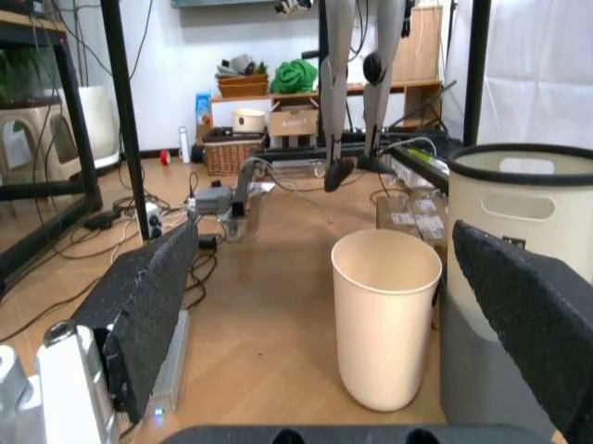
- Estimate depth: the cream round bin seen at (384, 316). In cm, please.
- around 55.5 centimetres
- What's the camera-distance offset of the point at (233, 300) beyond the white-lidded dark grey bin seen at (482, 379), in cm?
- around 50.9 centimetres
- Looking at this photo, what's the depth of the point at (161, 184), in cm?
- around 206.4 centimetres
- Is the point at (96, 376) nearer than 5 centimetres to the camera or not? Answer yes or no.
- no
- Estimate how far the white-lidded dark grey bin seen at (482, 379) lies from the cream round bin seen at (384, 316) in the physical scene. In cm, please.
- around 17.0 centimetres
